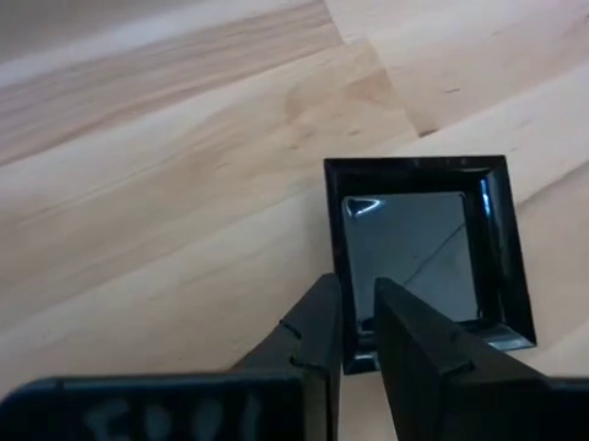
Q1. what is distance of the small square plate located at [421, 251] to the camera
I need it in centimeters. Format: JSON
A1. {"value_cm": 12.6}

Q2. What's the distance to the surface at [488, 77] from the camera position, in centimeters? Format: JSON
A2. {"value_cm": 14.7}

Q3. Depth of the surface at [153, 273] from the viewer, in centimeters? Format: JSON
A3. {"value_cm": 12.1}

